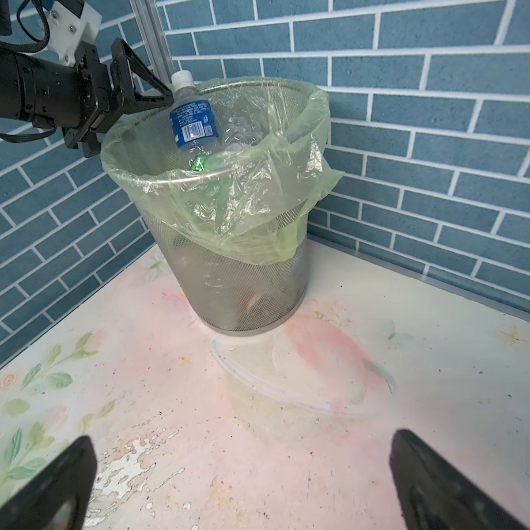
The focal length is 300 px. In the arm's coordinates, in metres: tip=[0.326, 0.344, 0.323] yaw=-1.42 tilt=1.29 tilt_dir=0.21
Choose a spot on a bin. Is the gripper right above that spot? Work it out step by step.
Bin: pixel (244, 256)
Where the gripper would land: below the picture
Gap right in the picture: about -0.015 m
Gap up in the picture: about 0.237 m
Picture right, in the arm's axes = (cos(yaw), sin(yaw)) = (cos(-1.42), sin(-1.42)) = (0.150, -0.989)
Picture up, in the arm's axes = (-sin(yaw), cos(yaw)) = (0.989, 0.150)
Move = gap right * picture right + gap up * picture up = -0.015 * (0.150, -0.989) + 0.237 * (0.989, 0.150) = (0.232, 0.050) m
Goal = tip + move = (0.326, 0.344) + (0.232, 0.050) = (0.558, 0.394) m
Length of the move = sqrt(0.232^2 + 0.050^2) = 0.237 m
Lined up (within 0.02 m)? 0.237 >= 0.02, so no
